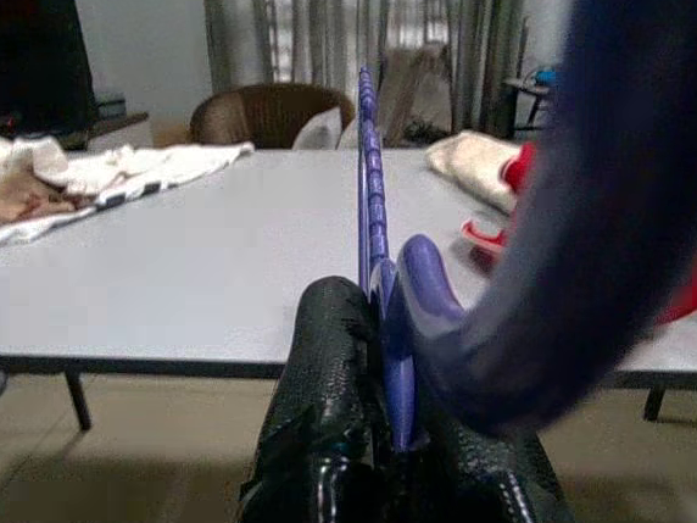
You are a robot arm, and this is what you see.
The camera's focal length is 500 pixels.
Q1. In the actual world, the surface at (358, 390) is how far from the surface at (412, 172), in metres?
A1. 0.75

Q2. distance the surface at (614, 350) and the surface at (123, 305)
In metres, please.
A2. 0.41

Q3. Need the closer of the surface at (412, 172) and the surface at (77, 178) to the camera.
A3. surface at (77, 178)

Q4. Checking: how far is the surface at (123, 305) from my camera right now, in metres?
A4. 0.41

